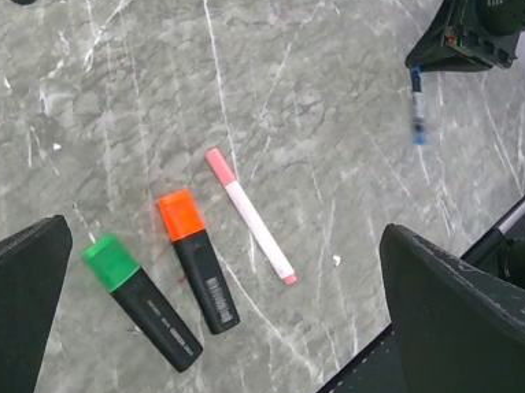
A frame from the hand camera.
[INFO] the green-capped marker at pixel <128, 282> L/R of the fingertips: Left
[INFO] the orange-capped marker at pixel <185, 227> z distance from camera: 38 cm
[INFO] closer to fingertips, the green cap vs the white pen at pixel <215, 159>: The green cap
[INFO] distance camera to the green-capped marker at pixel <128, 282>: 35 cm
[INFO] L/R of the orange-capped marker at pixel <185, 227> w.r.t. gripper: Left
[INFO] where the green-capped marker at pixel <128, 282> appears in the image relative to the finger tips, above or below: Below
